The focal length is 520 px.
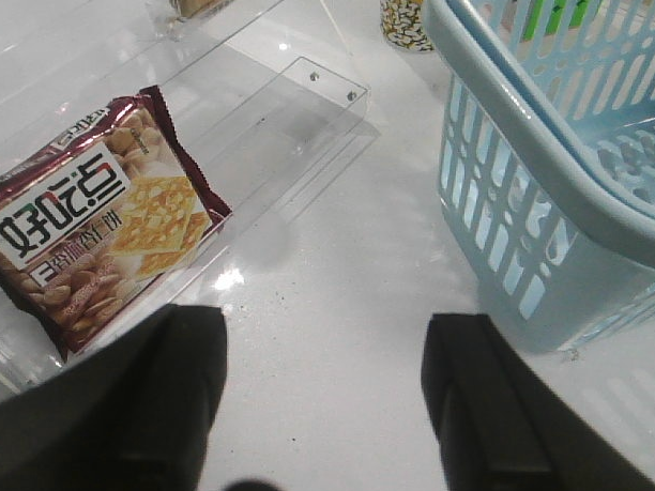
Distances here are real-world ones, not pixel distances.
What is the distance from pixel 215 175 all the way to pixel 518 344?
275mm

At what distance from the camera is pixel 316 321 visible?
0.377 metres

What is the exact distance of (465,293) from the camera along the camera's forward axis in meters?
0.388

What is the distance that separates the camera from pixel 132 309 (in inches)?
14.34

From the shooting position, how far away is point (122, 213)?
0.329m

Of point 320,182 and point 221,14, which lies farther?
point 320,182

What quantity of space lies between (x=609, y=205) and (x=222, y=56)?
0.443 metres

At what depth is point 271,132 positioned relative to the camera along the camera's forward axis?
480mm

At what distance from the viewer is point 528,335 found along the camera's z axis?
1.162 ft

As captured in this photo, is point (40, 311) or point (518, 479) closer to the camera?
point (518, 479)

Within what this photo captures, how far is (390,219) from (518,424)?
13.70 inches

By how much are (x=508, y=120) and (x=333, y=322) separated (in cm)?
19.5

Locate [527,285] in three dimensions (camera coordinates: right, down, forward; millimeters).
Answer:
(122, 24, 324)

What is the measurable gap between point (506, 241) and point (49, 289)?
0.279 metres

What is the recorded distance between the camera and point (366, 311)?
0.380 meters

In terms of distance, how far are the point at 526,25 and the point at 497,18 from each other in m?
0.034

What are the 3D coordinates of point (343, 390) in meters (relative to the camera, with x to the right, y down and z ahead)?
(0.010, 0.095, 0.349)

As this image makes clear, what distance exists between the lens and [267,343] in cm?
36.7

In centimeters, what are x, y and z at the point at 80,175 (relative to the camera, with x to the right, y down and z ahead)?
(-14.1, -4.0, 30.2)

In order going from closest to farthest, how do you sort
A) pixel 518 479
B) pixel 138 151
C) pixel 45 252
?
pixel 518 479, pixel 45 252, pixel 138 151

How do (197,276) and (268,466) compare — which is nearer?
(268,466)

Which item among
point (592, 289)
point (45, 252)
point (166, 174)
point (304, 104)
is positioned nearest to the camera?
point (592, 289)

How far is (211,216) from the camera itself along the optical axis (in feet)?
1.282
